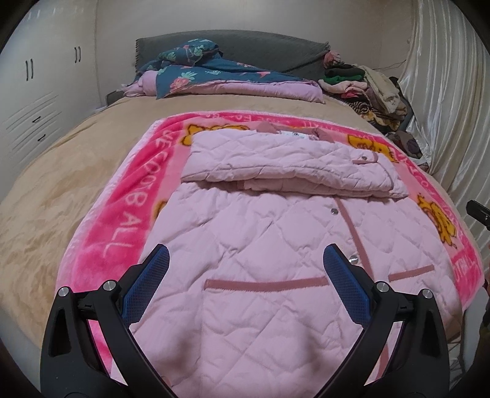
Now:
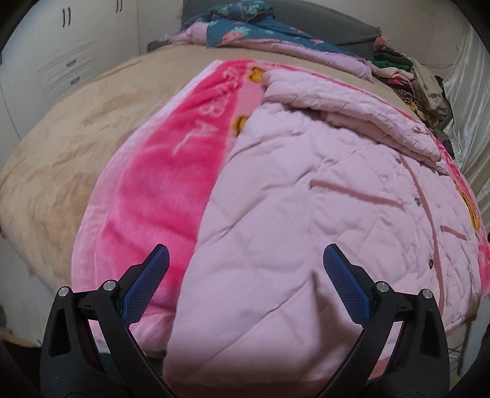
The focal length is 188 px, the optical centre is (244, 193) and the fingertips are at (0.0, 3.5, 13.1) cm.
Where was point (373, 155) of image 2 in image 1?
[296, 221]
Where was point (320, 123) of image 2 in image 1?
[237, 195]
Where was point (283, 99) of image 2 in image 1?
[196, 178]
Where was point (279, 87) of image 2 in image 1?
[195, 162]
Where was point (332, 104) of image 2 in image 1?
[247, 172]
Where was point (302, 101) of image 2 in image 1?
[215, 176]
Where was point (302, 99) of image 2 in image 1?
[215, 174]
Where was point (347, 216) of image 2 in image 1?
[236, 316]
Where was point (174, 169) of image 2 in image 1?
[105, 271]
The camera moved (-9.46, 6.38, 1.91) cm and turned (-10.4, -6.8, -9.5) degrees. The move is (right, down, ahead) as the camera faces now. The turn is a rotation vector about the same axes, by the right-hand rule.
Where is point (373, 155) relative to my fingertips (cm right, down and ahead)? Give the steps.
In image 1: (296, 221)
Lens distortion: too large to triangulate
Depth ≈ 23.0 cm
Right of the camera ≈ 19.5 cm
Down from the camera ≈ -5.6 cm
Offset = (right, down, depth) - fingertips = (19.5, -5.6, 23.0) - (0.0, 3.5, 13.1) = (19.5, -9.1, 9.9) cm
Is that point where the fingertips would close? no
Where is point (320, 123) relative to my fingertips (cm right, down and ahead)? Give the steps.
In image 1: (237, 195)
Lens distortion: too large to triangulate
Depth ≈ 26.2 cm
Right of the camera ≈ 11.9 cm
Down from the camera ≈ -10.9 cm
Offset = (right, down, depth) - fingertips = (11.9, -10.9, 26.2) - (0.0, 3.5, 13.1) = (11.9, -14.4, 13.1) cm
Is that point where the fingertips would close? no
